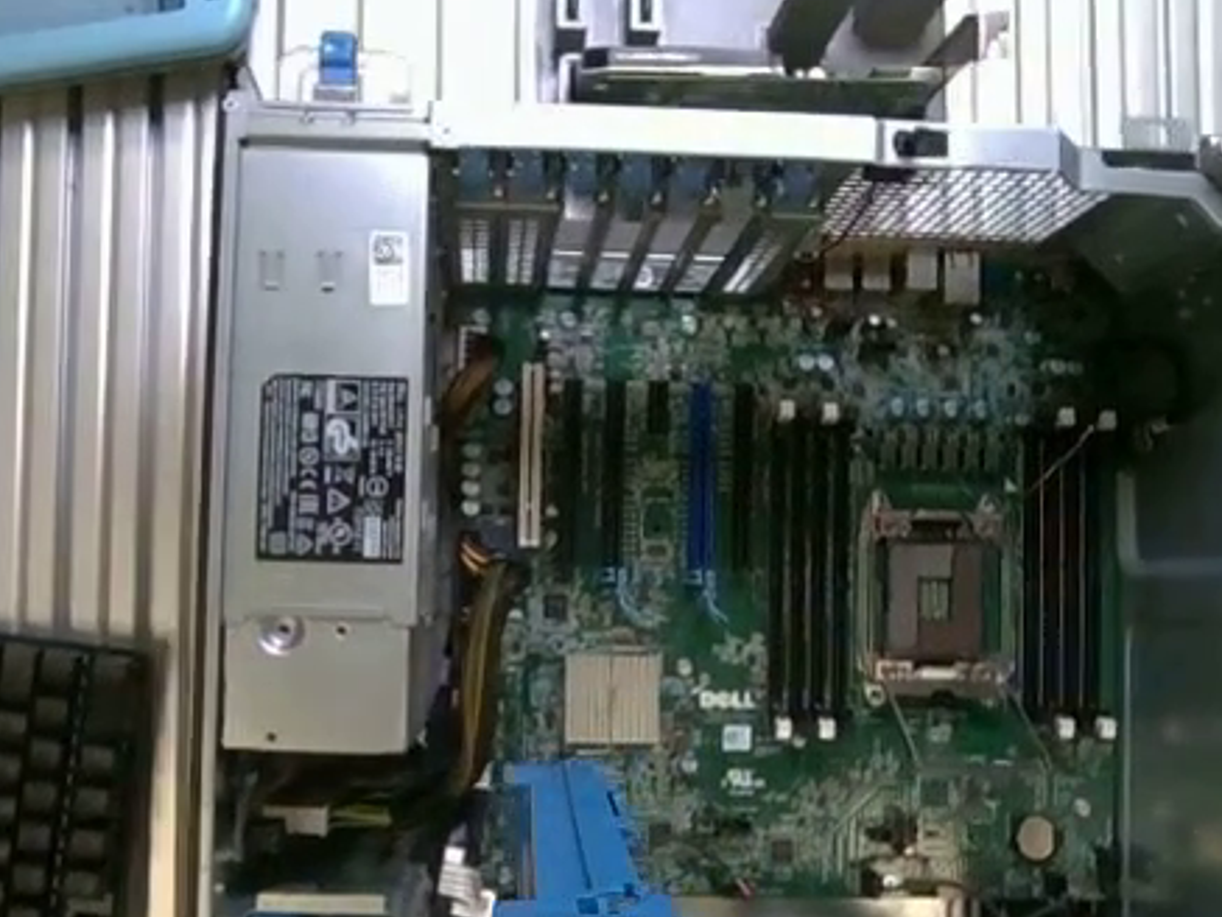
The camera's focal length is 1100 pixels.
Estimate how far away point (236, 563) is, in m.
0.375
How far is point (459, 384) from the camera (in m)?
0.465
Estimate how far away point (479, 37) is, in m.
0.553
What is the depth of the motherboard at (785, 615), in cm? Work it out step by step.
True size ≈ 28.6 cm
Opposite edges: (785, 297), (785, 893)
Size in pixels = 893 - 297 = 596 px
Distance from the camera = focal length · true size / size in pixels = 1100 · 28.6 / 596 = 52.8 cm
